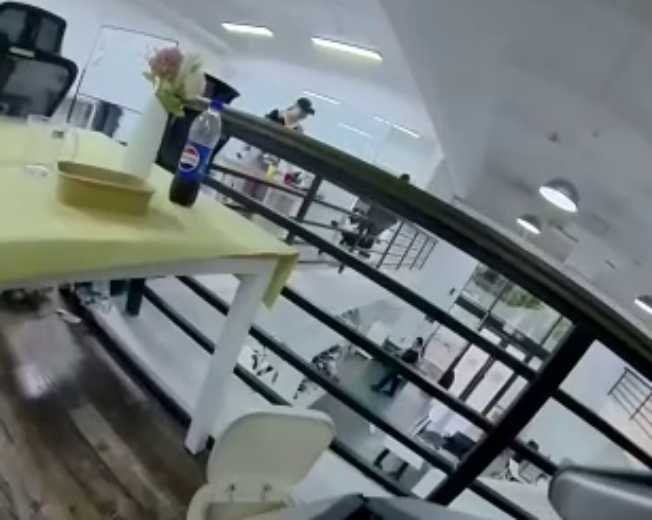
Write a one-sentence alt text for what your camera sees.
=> A tilted view of a table with a yellow cloth beside a black railing, overlooking a bright, open workspace on a lower floor.
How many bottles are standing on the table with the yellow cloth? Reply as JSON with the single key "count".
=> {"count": 1}
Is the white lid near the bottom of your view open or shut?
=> Open
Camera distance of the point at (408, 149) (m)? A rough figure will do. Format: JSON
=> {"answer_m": 5.2}
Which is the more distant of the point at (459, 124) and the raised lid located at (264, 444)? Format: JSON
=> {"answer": "point at (459, 124)"}
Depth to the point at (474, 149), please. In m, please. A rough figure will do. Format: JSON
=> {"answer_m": 4.9}
